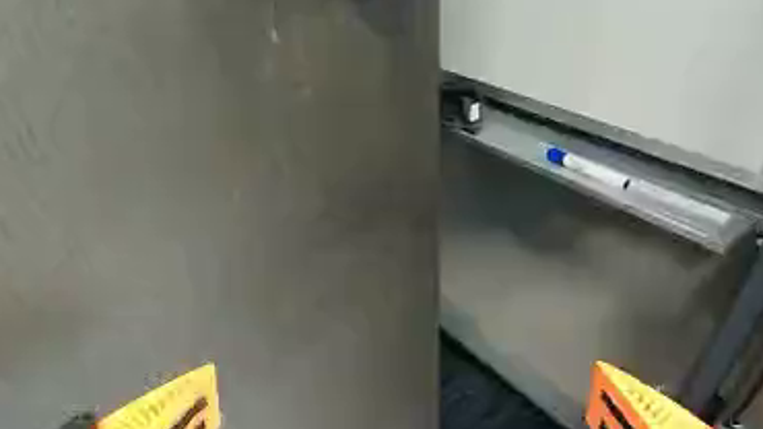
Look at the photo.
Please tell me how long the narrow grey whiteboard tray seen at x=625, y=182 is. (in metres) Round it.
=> 0.39 metres
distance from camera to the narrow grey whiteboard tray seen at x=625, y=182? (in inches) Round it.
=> 24 inches
